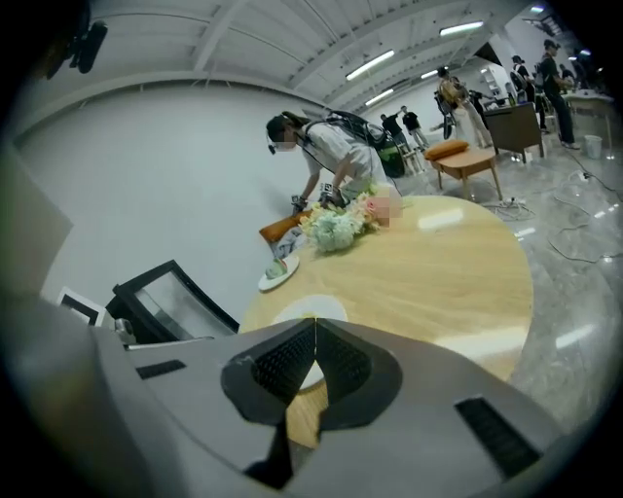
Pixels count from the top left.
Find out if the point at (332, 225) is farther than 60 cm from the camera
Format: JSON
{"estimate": false}
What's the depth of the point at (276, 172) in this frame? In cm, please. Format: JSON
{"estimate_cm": 147.4}
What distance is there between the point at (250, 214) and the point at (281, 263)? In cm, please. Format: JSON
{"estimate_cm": 90.5}
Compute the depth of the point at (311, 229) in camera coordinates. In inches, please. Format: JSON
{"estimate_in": 15.8}
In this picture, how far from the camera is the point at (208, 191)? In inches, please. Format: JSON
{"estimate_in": 35.7}
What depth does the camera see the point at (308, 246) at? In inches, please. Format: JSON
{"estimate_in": 20.3}
